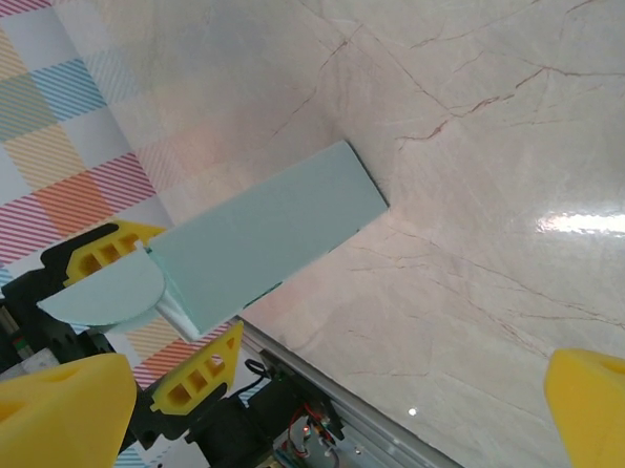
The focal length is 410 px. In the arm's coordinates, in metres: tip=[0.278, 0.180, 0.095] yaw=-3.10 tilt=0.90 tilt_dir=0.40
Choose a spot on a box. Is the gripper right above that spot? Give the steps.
Box: pixel (268, 232)
Going straight down, the gripper lands at: (540, 204)
Offset right in the image ≈ -0.074 m
Offset up in the image ≈ -0.028 m
Image right, in the arm's axes = (cos(yaw), sin(yaw)) = (cos(-3.10), sin(-3.10)) = (-0.999, -0.042)
Image up, in the arm's axes = (-sin(yaw), cos(yaw)) = (0.042, -0.999)
Move = offset right * image right + offset up * image up = -0.074 * (-0.999, -0.042) + (-0.028) * (0.042, -0.999) = (0.073, 0.031) m
Target = tip + move = (0.278, 0.180) + (0.073, 0.031) = (0.351, 0.211) m
Distance to move = sqrt(0.073^2 + 0.031^2) = 0.079 m
Lined up (within 0.02 m)? 0.079 >= 0.02, so no
